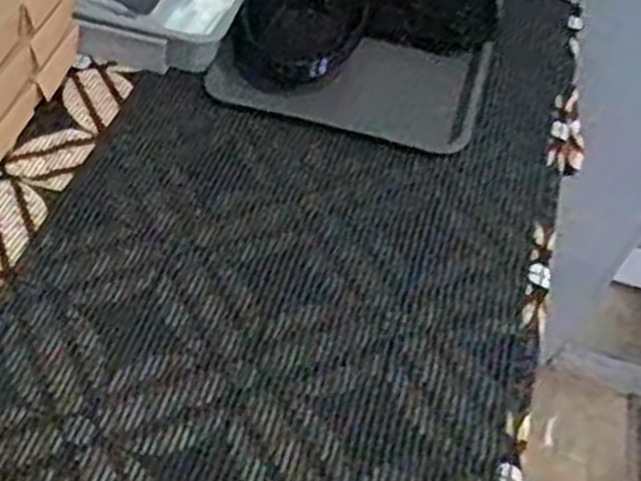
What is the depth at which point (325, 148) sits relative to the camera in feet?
2.88

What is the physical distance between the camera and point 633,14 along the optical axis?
1.55 meters

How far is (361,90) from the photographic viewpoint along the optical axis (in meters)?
0.90

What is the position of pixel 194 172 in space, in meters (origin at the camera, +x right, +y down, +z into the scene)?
(-0.129, -0.069, 0.835)

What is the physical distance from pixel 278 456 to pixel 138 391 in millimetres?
124

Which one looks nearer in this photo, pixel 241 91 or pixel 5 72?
pixel 5 72

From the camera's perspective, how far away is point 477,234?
83.3cm

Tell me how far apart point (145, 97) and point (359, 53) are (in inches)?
9.57

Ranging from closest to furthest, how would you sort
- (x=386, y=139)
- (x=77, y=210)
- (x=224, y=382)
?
(x=224, y=382) → (x=77, y=210) → (x=386, y=139)

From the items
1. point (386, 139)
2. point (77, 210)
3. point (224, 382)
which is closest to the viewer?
point (224, 382)

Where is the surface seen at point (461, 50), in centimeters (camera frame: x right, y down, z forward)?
(15.5, -22.3, 103.0)

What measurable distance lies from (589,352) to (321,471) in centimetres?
118.7

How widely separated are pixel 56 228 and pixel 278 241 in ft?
0.70

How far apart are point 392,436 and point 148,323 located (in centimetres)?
21.9

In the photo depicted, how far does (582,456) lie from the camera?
5.498ft

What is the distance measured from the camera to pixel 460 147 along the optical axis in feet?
2.96

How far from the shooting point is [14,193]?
0.78 meters

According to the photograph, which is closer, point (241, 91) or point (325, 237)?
point (325, 237)

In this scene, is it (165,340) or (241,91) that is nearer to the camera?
(165,340)

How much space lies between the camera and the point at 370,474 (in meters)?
0.66

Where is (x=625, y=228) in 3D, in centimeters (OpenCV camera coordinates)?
(55.6, -2.5, 176.9)

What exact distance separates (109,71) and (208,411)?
1.486ft

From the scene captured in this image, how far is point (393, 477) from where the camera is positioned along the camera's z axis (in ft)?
2.18
